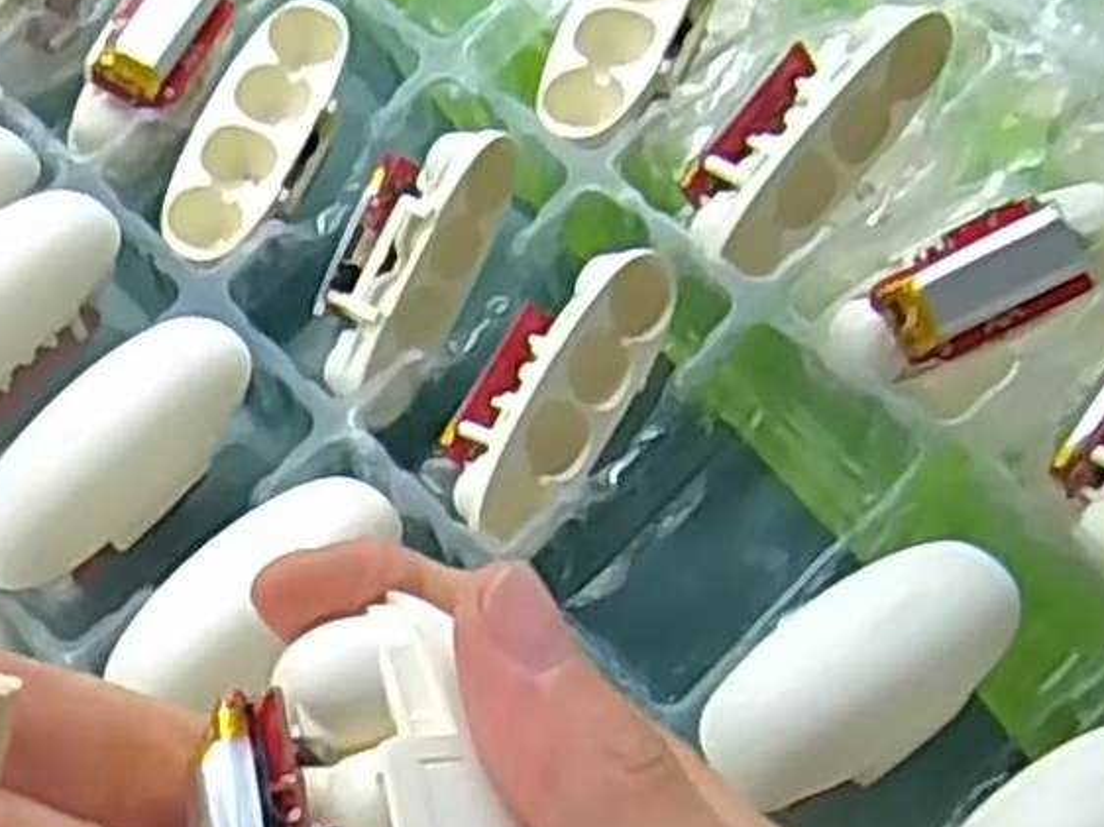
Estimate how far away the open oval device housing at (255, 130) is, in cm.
31.1
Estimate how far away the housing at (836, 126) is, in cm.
28.0
